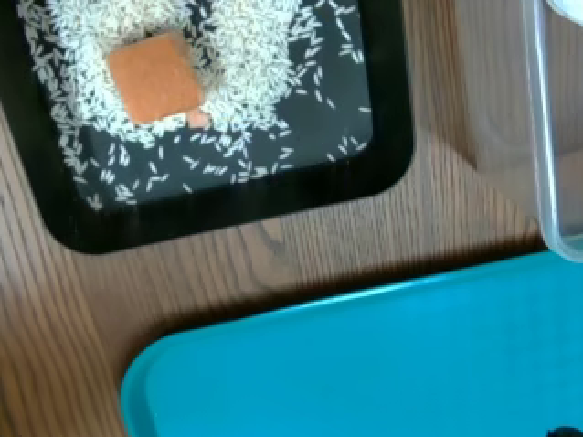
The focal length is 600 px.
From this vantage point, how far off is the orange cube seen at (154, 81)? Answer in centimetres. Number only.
28.1
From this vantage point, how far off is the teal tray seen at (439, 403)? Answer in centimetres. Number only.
39.8
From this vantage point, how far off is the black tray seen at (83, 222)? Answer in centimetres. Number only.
32.3
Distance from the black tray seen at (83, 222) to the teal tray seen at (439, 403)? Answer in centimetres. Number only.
25.9
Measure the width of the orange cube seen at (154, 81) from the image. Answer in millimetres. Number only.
35
